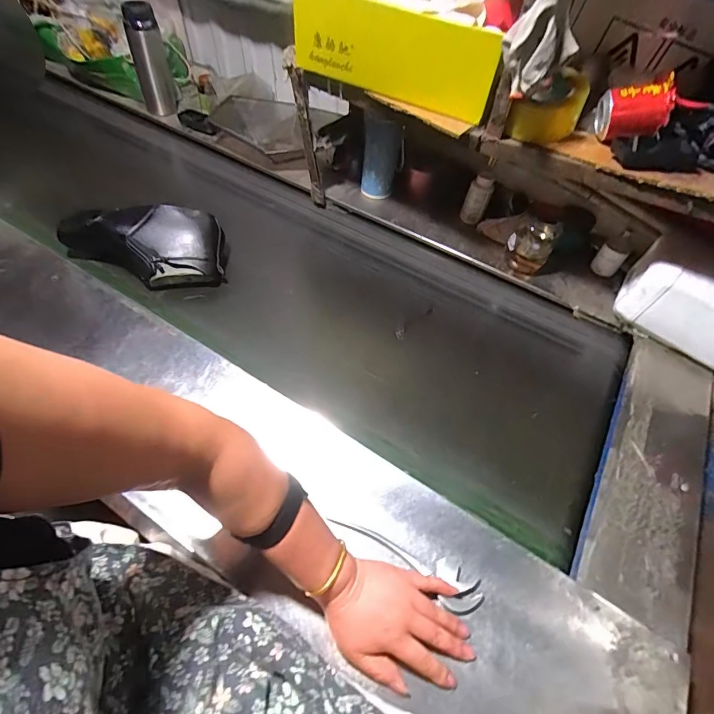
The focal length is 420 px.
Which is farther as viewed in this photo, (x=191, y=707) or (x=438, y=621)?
(x=438, y=621)

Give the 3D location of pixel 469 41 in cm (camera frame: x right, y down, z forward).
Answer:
(17.2, -48.1, 63.5)

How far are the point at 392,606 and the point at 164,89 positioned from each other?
4.169 feet

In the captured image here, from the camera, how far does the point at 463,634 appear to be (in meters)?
0.452

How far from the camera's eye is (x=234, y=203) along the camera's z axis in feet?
3.192

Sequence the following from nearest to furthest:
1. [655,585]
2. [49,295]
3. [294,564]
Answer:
1. [294,564]
2. [655,585]
3. [49,295]

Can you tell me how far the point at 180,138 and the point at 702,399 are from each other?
1.260 metres

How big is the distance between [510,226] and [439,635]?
741 millimetres

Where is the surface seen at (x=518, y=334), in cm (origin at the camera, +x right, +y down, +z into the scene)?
(29.1, -4.1, 75.1)

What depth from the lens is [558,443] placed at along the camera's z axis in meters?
0.624

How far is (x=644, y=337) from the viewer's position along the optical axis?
0.758 meters

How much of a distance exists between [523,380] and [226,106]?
2.950ft

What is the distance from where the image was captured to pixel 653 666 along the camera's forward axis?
0.451m

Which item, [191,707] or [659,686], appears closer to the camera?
[191,707]

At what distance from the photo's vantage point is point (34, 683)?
207 millimetres

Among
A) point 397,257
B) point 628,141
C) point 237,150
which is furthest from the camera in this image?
point 237,150

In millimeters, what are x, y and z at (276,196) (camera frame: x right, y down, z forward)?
(-185, -368, 957)

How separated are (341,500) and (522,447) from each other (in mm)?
282

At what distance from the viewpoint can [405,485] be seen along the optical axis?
0.538m

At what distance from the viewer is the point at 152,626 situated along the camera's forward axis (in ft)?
1.205

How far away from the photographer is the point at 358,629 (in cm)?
41.9

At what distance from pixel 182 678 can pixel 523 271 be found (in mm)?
834

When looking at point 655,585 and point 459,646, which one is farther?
point 655,585
